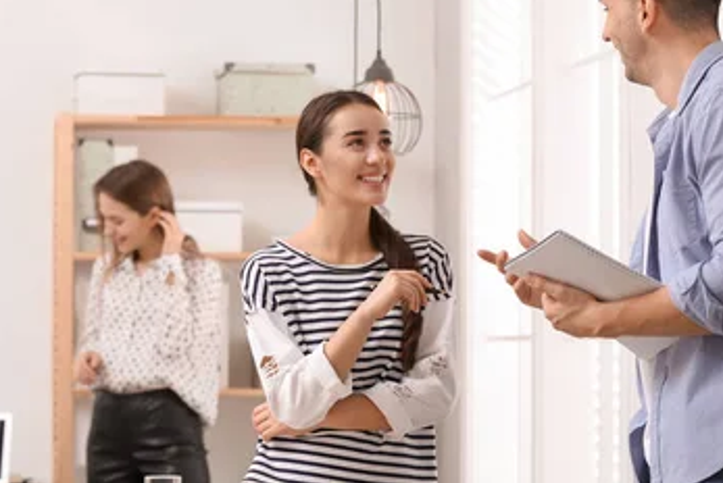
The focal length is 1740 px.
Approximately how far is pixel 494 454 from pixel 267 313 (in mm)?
2428

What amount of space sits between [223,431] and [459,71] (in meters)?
1.44

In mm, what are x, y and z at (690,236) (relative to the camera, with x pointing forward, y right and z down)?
(2293, 434, -7)

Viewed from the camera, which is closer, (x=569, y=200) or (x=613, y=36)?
(x=613, y=36)

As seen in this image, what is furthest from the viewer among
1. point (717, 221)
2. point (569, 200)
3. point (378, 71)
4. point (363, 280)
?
point (378, 71)

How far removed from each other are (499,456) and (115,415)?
1124 mm

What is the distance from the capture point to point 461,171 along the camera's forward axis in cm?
551

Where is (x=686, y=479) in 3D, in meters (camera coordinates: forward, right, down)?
(2.19, 0.41, 0.30)

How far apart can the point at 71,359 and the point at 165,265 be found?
0.77m

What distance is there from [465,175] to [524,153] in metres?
0.55

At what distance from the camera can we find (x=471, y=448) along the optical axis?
5.29 metres

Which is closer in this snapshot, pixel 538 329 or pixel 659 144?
pixel 659 144

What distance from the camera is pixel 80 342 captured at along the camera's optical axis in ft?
18.3

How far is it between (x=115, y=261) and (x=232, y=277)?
769 millimetres

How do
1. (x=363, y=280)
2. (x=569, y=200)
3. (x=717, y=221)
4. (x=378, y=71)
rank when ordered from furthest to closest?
1. (x=378, y=71)
2. (x=569, y=200)
3. (x=363, y=280)
4. (x=717, y=221)

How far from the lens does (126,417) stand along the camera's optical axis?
5.03m

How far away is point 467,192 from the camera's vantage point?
17.8 ft

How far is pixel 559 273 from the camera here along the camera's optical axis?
2288mm

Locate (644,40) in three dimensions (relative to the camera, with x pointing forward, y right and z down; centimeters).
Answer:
(238, 39, -28)

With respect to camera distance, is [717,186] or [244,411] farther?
[244,411]

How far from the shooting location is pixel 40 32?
5.95m

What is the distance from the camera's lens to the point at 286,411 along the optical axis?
2.71 metres

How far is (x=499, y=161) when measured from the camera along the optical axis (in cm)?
521
